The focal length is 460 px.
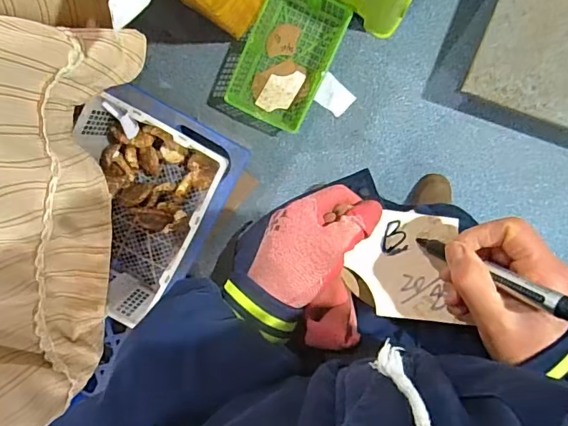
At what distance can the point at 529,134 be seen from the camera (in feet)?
3.950

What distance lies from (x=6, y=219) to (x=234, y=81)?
0.619 meters

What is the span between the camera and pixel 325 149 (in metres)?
1.277

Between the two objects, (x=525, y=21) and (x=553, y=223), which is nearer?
(x=525, y=21)

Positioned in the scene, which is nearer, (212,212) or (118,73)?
(118,73)

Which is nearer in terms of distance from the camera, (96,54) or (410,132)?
(96,54)

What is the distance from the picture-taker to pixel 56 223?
3.248 feet

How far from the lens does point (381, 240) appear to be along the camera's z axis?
0.381 m

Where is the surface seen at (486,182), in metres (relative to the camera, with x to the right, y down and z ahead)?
(0.545, -0.084, 1.256)

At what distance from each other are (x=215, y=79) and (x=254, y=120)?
163mm

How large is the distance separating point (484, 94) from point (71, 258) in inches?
40.79

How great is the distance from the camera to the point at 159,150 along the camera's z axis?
1.121 meters

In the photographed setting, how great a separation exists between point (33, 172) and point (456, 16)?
1058 millimetres

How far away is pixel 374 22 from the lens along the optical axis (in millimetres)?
1169

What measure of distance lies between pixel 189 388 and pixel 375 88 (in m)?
1.088

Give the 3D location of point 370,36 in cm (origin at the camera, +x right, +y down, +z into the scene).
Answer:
(22.6, -46.5, 120.5)

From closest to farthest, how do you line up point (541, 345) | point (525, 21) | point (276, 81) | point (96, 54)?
point (541, 345)
point (96, 54)
point (525, 21)
point (276, 81)

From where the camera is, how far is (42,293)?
3.315 ft

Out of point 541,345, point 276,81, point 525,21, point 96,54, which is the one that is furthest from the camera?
point 276,81

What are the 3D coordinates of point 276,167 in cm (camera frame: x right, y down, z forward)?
(-2.1, -12.7, 128.5)

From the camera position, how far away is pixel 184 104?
127.0 centimetres

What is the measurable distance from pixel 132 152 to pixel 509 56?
3.038 feet

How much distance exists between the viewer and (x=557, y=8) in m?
1.042
